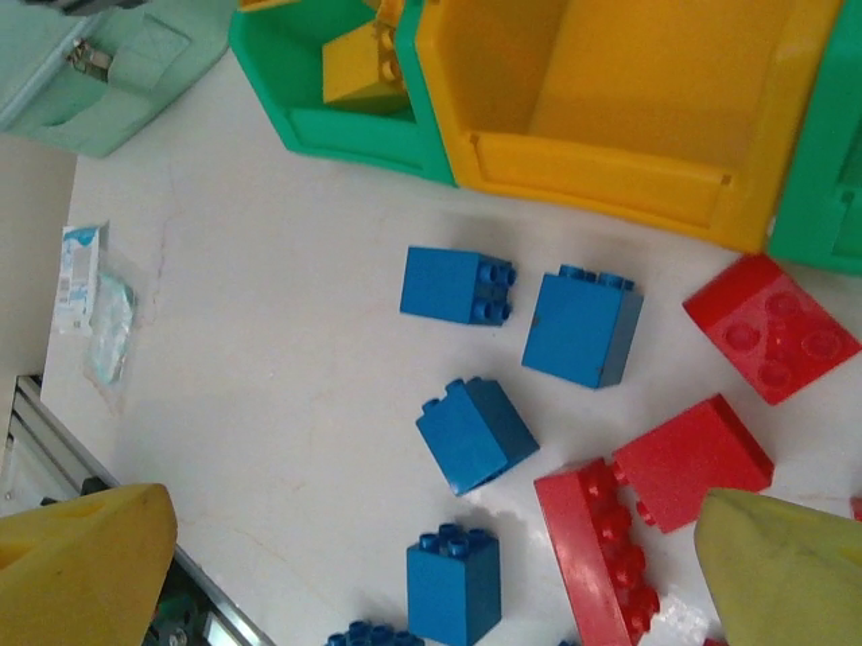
Moving from the blue brick at (585, 319) to the red lego at (758, 316), does the horizontal pixel coordinate increase?
A: yes
B: no
A
If the camera image were flipped horizontally, on which side of the small blue lego at (453, 564) would the blue brick at (585, 319) appear, right or left?
A: right
B: left
B
Starting at the red lego at (758, 316) in the picture, which direction, right or left, leads horizontally to the small blue lego at (453, 564)?
A: right
B: left
B
Which has less clearance from the photo's top edge, the small blue lego at (453, 564) or the blue brick at (585, 319)?
A: the blue brick
B: the small blue lego
A
Reading the photo row by row from the top, which of the small blue lego at (453, 564) or the blue brick at (585, 319) would you reach first?
A: the blue brick
B: the small blue lego
A
